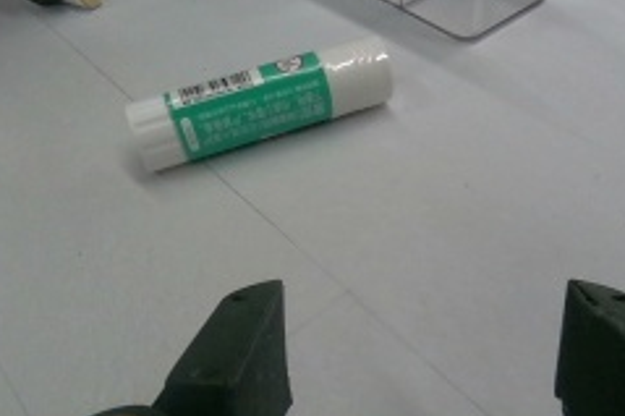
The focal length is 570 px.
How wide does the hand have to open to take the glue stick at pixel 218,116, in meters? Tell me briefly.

For the glue stick at pixel 218,116, the width is 0.023 meters.

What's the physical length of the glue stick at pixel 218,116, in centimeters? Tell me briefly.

At its longest, the glue stick at pixel 218,116 measures roughly 9.6 centimeters.

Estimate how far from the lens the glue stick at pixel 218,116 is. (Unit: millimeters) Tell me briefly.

Looking through the camera, the glue stick at pixel 218,116 is about 199 millimeters away.

